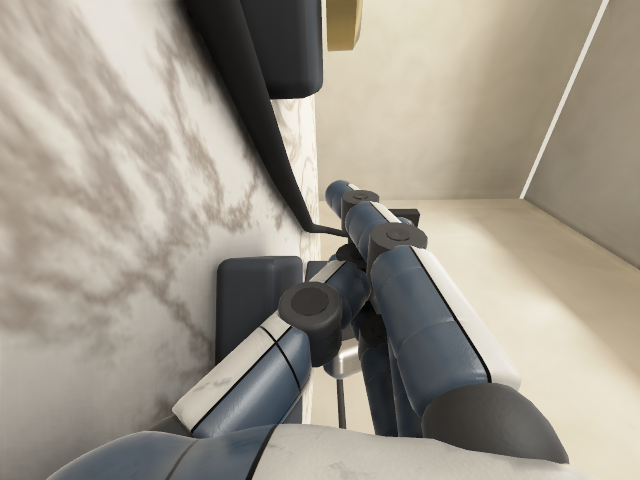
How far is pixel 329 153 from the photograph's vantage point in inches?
94.38

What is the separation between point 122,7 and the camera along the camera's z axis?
65mm

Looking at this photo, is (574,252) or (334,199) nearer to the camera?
(334,199)

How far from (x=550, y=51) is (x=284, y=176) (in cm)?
285.6

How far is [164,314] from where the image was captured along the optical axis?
8.0 cm

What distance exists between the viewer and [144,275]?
72mm

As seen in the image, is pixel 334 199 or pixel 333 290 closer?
pixel 333 290

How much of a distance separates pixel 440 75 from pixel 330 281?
2.559 m

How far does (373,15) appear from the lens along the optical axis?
1.846 m

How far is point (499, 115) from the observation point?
215.4 cm

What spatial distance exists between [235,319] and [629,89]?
270.5cm

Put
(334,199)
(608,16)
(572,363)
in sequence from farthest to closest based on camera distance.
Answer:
(608,16) > (572,363) > (334,199)

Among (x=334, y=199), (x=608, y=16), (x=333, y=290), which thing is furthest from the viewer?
(x=608, y=16)

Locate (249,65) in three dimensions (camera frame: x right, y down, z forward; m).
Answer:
(-0.031, -0.077, 0.110)

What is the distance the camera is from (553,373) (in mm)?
1027

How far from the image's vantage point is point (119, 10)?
6.4 centimetres

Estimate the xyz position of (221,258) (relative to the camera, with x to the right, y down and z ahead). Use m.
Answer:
(-0.048, 0.009, 0.120)

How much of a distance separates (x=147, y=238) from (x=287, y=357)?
5.3 centimetres

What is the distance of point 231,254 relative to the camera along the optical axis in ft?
0.432

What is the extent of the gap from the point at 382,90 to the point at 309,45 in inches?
92.20

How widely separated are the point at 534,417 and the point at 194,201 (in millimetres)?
109

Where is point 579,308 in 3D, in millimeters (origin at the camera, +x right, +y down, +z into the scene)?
(1370, 362, 1305)

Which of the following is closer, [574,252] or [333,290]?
[333,290]
